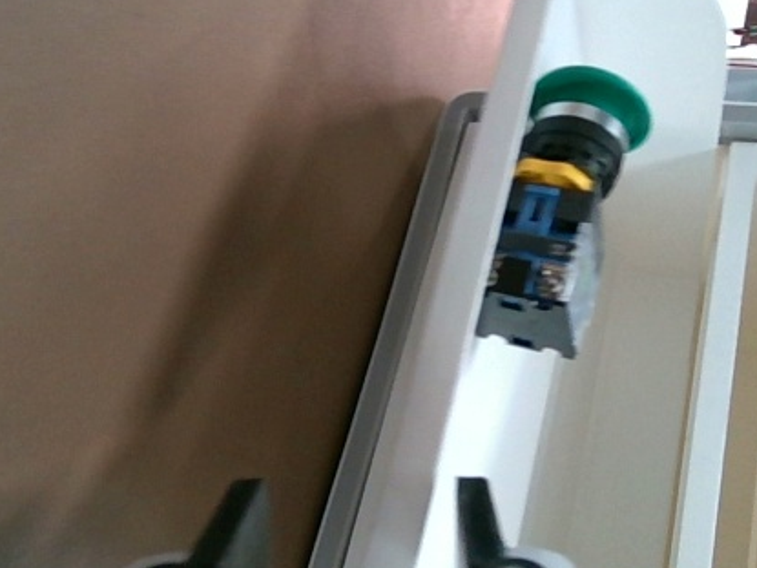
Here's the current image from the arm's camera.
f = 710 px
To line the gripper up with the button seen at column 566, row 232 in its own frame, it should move 0.052 metres right and 0.064 metres up.
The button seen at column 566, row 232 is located 0.087 metres from the end effector's fingertips.
